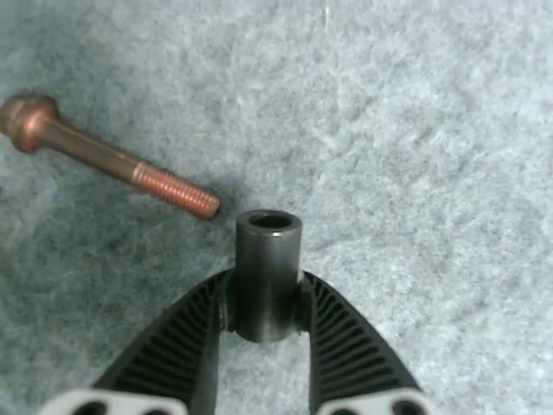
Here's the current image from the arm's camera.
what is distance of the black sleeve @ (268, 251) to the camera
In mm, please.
Roughly 104 millimeters
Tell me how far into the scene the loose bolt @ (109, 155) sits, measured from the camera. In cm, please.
Roughly 13 centimeters
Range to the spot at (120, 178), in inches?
Roughly 5 inches
